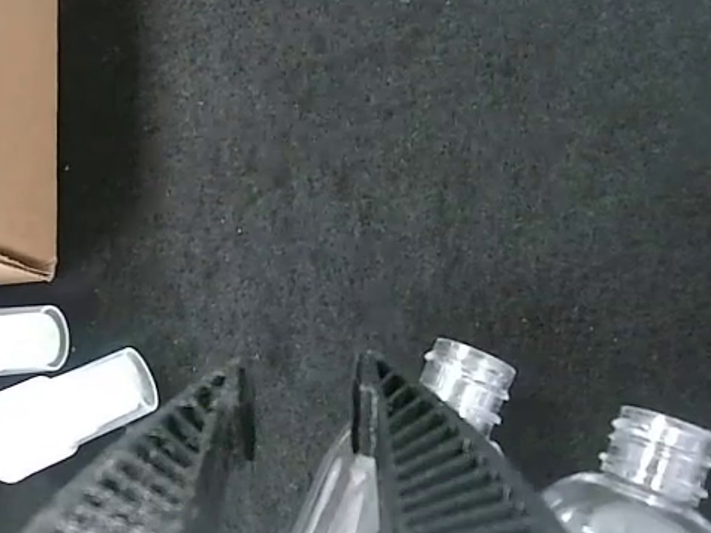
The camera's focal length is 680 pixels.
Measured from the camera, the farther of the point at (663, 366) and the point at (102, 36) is the point at (102, 36).
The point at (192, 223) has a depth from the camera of 7.5 inches.
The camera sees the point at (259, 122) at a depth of 7.6 inches.
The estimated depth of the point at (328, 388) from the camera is 6.8 inches.
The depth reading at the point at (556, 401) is 6.5 inches.
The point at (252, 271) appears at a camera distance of 7.2 inches.
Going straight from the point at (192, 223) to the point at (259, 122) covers 1.4 inches.
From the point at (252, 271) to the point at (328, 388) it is 1.5 inches.
